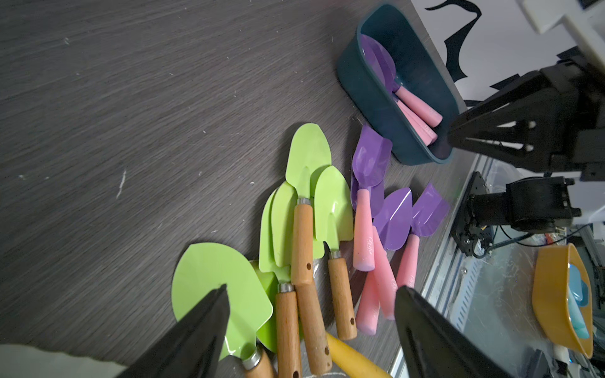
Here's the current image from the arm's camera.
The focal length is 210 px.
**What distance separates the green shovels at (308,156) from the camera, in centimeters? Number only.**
27.6

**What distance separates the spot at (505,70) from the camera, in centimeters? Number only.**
54.3

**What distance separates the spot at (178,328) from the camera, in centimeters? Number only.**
6.9

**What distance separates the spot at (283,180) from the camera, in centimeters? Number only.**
25.7

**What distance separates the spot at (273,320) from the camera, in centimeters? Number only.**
20.8

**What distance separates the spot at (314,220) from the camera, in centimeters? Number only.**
25.1

